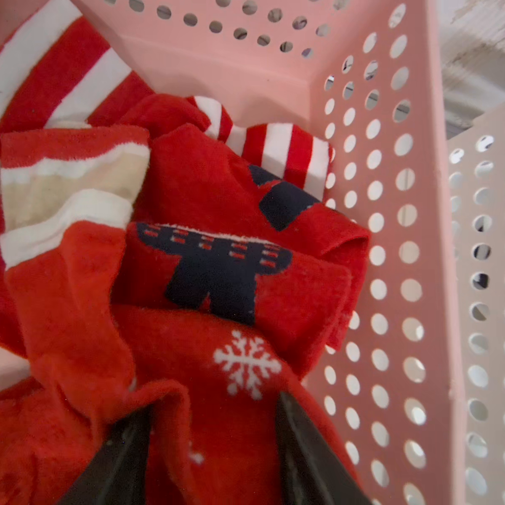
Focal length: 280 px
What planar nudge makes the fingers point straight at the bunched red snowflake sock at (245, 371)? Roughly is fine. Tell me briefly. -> That's 10 mm to the right and 17 mm up.
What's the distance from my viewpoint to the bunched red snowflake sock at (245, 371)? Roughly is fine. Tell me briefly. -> Roughly 88 mm from the viewpoint.
